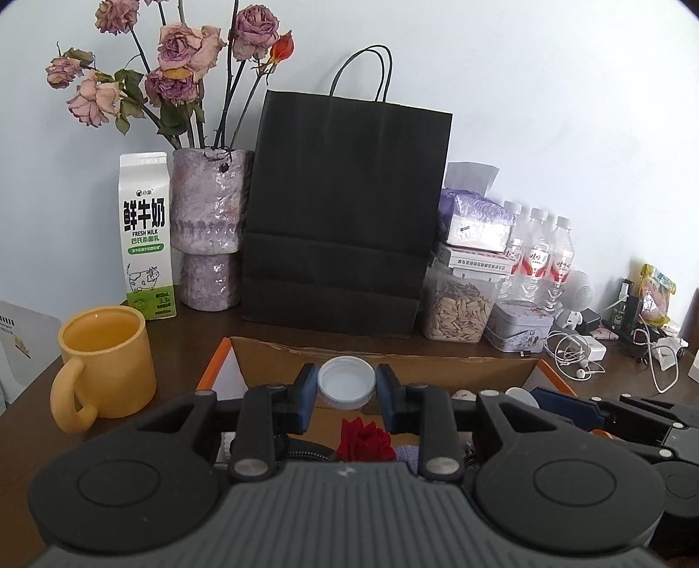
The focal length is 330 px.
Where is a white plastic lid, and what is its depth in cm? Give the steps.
Pixel: (347, 381)
Opposite edges: (346, 355), (346, 410)
Span in the image = 410 − 355 = 55 px
Real span ≈ 2.5 cm
Distance = focal length × real span / span in the image = 330 × 2.5 / 55 = 15.0 cm
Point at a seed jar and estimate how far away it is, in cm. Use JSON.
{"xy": [459, 312], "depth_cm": 45.7}
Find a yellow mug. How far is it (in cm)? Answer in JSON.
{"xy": [105, 358], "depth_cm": 21.1}
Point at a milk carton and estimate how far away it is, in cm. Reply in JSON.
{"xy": [146, 236], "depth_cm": 36.3}
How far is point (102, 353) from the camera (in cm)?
20.8
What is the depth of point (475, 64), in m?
0.428
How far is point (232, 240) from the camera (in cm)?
43.0
